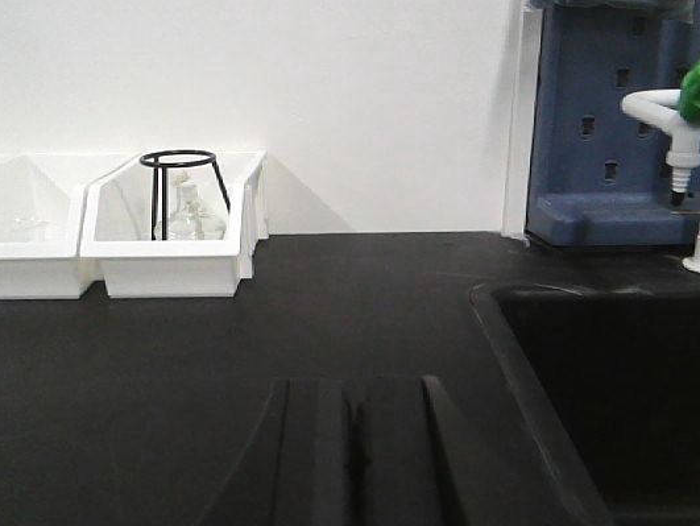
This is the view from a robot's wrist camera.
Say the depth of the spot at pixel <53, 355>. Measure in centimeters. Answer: 56.0 centimeters
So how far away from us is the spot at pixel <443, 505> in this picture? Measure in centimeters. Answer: 8.4 centimeters
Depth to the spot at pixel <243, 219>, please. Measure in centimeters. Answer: 66.0 centimeters
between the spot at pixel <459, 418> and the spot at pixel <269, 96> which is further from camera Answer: The spot at pixel <269, 96>
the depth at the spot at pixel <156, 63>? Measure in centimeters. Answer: 79.6 centimeters
